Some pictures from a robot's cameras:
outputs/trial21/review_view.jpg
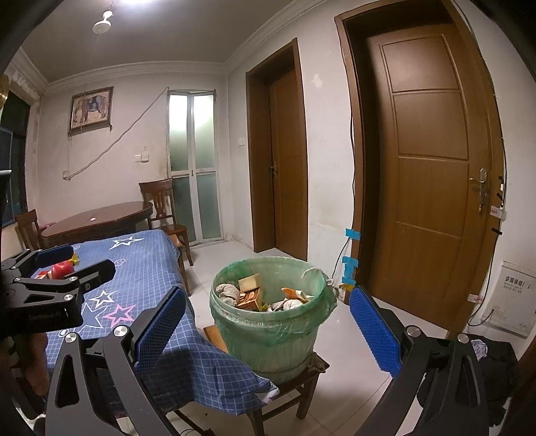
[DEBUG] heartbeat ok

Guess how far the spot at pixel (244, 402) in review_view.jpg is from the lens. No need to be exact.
0.21 meters.
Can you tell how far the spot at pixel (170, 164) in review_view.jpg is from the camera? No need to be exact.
2.23 meters.
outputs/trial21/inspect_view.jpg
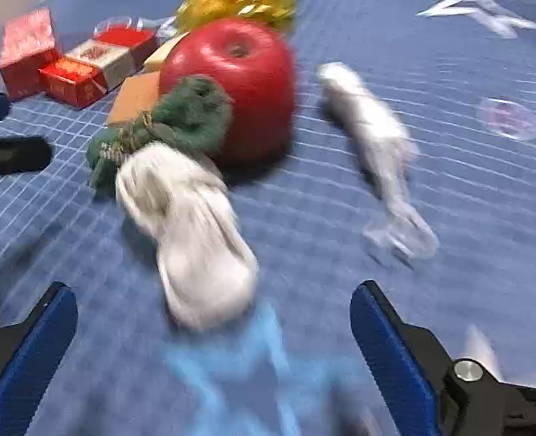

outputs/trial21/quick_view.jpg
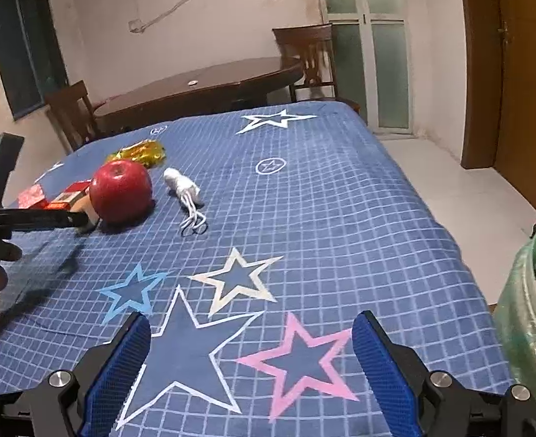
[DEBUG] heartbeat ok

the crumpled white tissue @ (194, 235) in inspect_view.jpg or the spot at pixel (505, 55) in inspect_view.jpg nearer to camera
The crumpled white tissue @ (194, 235) in inspect_view.jpg.
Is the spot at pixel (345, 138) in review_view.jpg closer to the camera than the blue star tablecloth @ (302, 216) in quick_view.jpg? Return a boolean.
False
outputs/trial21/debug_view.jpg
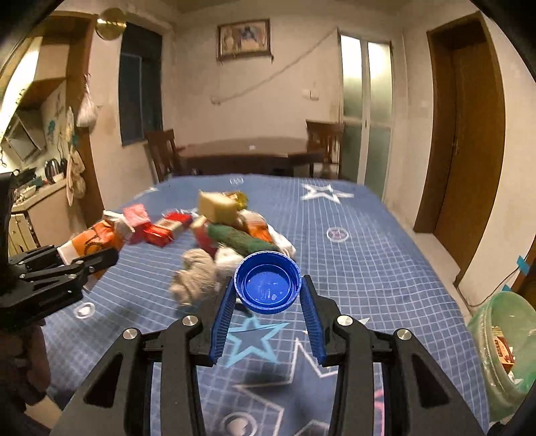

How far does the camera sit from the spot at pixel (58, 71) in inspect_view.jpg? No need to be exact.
0.27 meters.
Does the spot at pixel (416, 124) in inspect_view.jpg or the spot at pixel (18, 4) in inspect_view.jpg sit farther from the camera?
The spot at pixel (18, 4) in inspect_view.jpg.
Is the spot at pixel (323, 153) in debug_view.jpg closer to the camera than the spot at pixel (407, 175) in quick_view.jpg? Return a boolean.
True
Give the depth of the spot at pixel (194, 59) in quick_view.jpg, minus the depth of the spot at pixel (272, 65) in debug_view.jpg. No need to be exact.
0.36 meters.
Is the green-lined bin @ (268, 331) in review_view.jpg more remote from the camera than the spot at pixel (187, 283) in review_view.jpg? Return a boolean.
False
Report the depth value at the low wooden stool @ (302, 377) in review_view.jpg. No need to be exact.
0.39 meters.
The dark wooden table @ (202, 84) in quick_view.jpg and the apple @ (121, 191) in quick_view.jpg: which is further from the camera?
The dark wooden table.
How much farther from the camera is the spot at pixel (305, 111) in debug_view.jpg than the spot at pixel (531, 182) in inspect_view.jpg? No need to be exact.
1.65 meters.
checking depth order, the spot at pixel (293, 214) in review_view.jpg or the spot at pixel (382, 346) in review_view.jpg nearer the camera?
The spot at pixel (382, 346) in review_view.jpg.
